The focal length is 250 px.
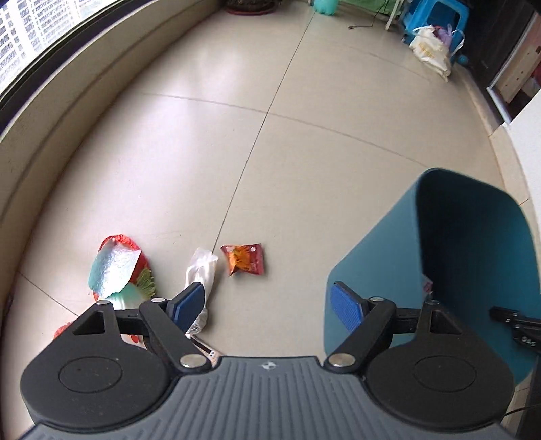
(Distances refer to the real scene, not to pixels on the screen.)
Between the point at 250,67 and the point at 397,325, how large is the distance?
81.8cm

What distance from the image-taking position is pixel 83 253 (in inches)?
16.18

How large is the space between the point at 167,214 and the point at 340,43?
3.205 ft

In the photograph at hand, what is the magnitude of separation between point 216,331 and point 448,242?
0.409 m

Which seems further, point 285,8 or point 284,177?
point 285,8

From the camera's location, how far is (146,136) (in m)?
0.536

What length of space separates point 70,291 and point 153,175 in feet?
1.001

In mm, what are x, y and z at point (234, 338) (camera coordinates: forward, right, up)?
(383, -56, -185)

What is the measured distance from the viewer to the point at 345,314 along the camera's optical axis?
0.114 meters

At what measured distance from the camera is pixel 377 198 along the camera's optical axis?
51.5 centimetres

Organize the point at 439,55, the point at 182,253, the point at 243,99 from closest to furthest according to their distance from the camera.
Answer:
1. the point at 182,253
2. the point at 243,99
3. the point at 439,55

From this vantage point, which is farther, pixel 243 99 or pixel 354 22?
pixel 354 22

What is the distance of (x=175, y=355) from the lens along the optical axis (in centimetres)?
6.1

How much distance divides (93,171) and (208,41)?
67.4 centimetres

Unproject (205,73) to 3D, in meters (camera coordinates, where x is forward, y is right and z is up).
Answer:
(0.668, -0.195, 0.471)

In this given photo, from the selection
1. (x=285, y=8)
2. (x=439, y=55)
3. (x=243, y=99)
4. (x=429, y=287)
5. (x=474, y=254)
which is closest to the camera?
(x=474, y=254)

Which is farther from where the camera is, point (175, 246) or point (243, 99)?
point (243, 99)

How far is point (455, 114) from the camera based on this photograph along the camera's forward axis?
2.378ft

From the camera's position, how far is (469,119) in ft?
2.400

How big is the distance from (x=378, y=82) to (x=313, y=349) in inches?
33.45

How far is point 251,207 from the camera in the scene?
1.565ft

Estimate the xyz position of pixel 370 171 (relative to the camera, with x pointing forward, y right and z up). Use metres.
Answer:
(0.542, 0.237, 0.124)

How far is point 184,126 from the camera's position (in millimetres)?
552
